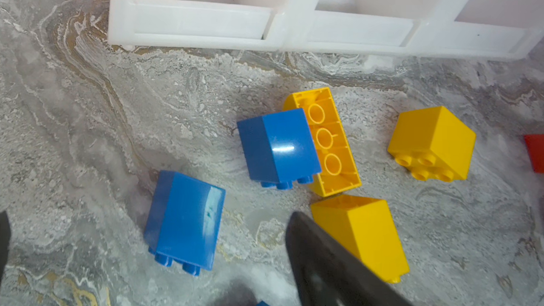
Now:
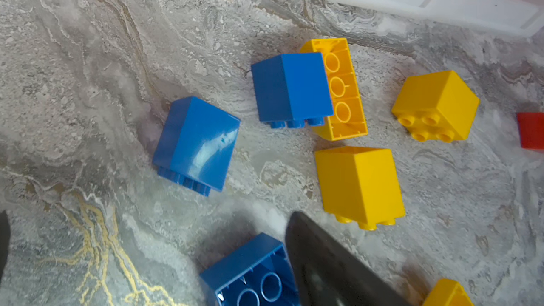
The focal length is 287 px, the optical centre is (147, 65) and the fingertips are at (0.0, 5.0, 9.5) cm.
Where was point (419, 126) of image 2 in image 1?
[417, 166]
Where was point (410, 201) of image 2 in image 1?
[419, 246]
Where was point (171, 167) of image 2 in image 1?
[158, 248]
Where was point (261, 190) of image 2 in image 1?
[258, 253]
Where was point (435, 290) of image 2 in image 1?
out of view
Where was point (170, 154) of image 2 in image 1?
[159, 230]
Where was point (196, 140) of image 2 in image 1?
[181, 217]
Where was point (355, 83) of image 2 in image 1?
[342, 131]
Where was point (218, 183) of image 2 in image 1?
[207, 261]
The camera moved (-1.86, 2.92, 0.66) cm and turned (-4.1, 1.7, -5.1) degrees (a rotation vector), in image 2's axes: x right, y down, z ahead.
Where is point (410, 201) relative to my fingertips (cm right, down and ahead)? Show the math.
Match in image 1: (419, 246)
Lens distortion: small
Without the rotation = (419, 246) rotated by (4.1, -1.7, 5.1) degrees = (377, 235)
Shift in y = 235 − 201 = 34 px
Pixels from centre = 235 − 65 = 170 px
Depth = (focal length × move down − pixels from centre × move ahead) ÷ shift = (287 × 2.92 − 170 × 0.66) ÷ 34 = (838.04 − 112.2) ÷ 34 = 725.84 ÷ 34 = 21.3 cm
Right of the camera ≈ 19.6 cm
Down from the camera ≈ 9.5 cm
Offset = (right, down, depth) − fingertips = (19.6, 9.5, 21.3) − (0.0, 5.0, 9.5) = (19.6, 4.5, 11.8) cm
Between the fingers? no
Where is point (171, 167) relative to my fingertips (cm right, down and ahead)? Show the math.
Match in image 1: (158, 248)
Lens distortion: small, but non-square pixels can throw off triangulation
Estimated depth ≈ 14.5 cm
Right of the camera ≈ 1.2 cm
Down from the camera ≈ 4.8 cm
Offset = (right, down, depth) − fingertips = (1.2, 4.8, 14.5) − (0.0, 5.0, 9.5) = (1.2, -0.2, 5.0) cm
Between the fingers? no
